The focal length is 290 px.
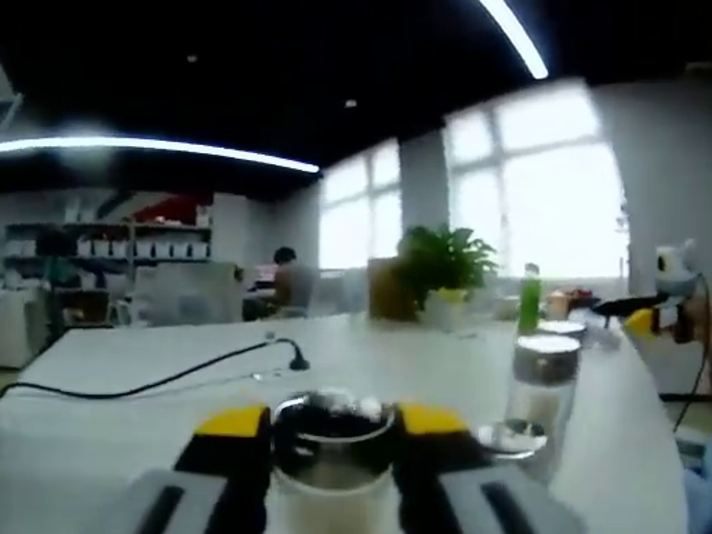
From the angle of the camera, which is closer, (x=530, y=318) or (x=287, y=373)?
(x=287, y=373)

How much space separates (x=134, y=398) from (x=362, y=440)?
380 millimetres

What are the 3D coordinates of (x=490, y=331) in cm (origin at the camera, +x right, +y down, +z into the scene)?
(43.5, 20.2, 83.7)

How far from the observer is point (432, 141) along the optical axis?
2.930m

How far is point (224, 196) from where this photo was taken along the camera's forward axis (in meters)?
4.857

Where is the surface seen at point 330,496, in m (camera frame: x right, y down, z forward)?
(-0.008, 0.085, 0.082)

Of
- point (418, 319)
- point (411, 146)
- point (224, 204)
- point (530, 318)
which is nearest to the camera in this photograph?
point (530, 318)

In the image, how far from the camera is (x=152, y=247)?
387.7 cm

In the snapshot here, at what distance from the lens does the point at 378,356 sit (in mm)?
596

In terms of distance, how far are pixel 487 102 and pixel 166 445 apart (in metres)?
3.253

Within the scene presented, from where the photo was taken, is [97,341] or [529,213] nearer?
[97,341]

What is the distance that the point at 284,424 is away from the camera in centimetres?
9.1

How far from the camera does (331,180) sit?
4.368m

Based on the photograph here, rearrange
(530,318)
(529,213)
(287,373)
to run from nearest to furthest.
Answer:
(287,373), (530,318), (529,213)

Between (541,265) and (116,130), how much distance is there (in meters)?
4.904

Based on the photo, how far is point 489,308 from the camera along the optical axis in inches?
45.30

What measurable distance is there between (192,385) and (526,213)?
263.3cm

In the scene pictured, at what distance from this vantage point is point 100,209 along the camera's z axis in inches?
130.73

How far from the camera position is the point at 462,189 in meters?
2.705

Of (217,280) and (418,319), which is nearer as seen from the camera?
(418,319)

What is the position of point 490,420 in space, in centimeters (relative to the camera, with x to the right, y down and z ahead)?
(16.4, 17.9, 28.1)

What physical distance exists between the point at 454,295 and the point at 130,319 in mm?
2360

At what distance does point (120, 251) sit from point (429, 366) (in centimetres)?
497.0
